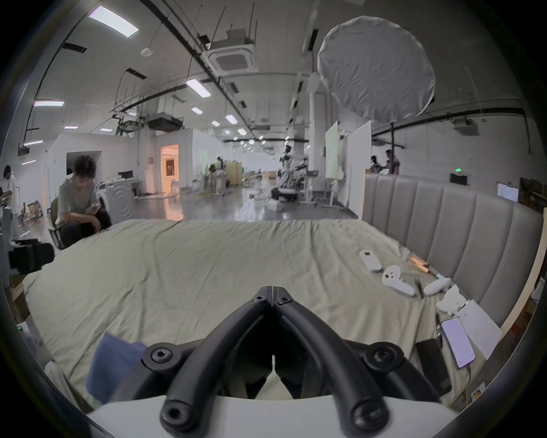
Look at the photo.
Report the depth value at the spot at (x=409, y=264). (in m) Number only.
0.489
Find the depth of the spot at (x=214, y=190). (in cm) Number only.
593.6
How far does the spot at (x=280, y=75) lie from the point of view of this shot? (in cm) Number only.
465.0
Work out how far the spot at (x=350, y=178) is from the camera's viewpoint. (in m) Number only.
3.199
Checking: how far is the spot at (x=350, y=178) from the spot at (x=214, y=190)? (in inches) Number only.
189.5
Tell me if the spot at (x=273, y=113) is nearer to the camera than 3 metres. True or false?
False
